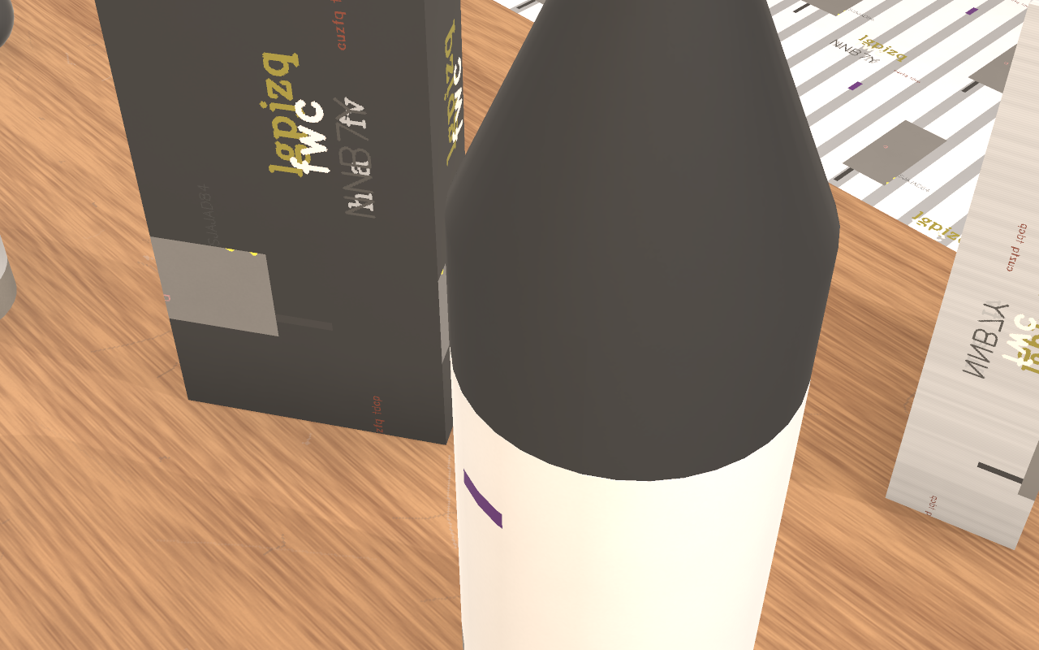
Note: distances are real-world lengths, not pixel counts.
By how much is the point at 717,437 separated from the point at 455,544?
0.20 m

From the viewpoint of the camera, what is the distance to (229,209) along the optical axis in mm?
415

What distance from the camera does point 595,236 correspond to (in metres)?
0.23

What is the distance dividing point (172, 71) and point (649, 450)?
20.2 centimetres

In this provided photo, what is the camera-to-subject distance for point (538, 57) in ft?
0.76

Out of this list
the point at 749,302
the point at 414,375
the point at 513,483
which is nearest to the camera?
the point at 749,302

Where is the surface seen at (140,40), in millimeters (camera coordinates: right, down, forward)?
(-105, -79, 379)

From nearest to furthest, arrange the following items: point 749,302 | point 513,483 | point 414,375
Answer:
point 749,302 < point 513,483 < point 414,375

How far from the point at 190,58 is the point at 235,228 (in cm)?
6.0

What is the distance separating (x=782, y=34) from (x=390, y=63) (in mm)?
1600

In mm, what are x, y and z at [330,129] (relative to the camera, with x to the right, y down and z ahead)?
(-53, -55, 385)

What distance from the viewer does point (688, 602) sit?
0.29 m

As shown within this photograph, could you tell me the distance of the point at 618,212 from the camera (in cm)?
22.9

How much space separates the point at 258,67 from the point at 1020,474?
0.839ft

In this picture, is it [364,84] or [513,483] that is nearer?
[513,483]

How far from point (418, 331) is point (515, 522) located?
0.16 metres

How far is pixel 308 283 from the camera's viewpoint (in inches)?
16.88

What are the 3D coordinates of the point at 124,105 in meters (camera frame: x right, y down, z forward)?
(-0.115, -0.064, 0.397)

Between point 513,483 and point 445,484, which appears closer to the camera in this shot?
point 513,483

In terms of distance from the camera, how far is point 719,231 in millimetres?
231

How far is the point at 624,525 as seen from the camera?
0.885 ft

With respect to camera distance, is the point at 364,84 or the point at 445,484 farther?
the point at 445,484

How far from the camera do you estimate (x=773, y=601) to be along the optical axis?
1.382 ft
